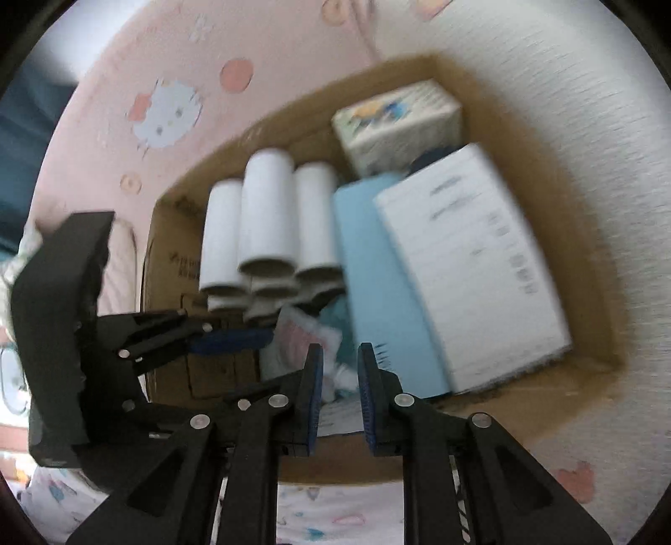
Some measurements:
the spot at pixel (357, 81) or the spot at pixel (336, 161) nearer to camera -> spot at pixel (357, 81)
Distance from the spot at pixel (336, 161) to the spot at pixel (262, 141), in cm? Leave out the unit. -> 7.0
Is the spot at pixel (384, 231) less than 8 cm out from the lens? -> no
The spot at pixel (262, 141) vs the spot at pixel (453, 424): is the first one nearer the camera? -> no
depth from camera for the spot at pixel (345, 193)
Answer in cm. Leave out the unit. -> 19.3
